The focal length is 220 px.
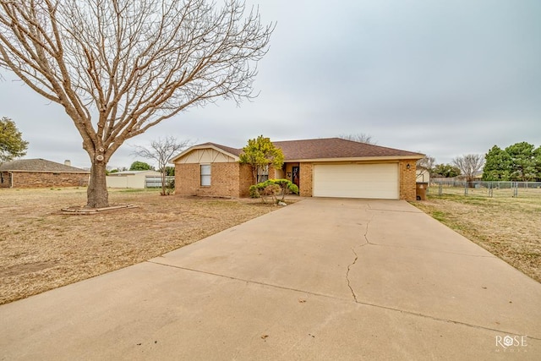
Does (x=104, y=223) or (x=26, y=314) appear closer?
(x=26, y=314)

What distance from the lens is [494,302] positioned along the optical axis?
2387 millimetres

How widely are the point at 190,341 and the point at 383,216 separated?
24.0 ft

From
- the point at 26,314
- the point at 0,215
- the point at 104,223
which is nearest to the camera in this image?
the point at 26,314

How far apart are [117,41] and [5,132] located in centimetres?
3311

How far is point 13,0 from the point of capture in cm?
556

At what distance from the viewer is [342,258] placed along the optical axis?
3.74 meters

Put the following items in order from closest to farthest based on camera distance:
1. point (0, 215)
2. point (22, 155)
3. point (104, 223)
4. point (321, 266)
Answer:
point (321, 266), point (104, 223), point (0, 215), point (22, 155)

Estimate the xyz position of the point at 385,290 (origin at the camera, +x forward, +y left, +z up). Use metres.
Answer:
(2.65, -1.40, -1.33)

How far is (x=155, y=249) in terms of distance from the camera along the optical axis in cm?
420

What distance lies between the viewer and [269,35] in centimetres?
762

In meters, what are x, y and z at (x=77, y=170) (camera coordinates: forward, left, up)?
(30.59, 26.97, 1.42)

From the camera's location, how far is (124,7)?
274 inches

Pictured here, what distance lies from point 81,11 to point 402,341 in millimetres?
11270

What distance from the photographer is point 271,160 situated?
12.1m

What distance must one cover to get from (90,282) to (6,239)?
13.0 feet

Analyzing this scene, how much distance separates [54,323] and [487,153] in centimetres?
4649

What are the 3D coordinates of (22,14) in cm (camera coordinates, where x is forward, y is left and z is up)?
(554, 627, 419)

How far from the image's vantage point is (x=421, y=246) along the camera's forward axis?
436 centimetres

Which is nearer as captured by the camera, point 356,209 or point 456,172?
point 356,209

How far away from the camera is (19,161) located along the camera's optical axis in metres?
27.8

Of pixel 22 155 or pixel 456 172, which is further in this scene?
pixel 456 172

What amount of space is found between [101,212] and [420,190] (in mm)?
15593
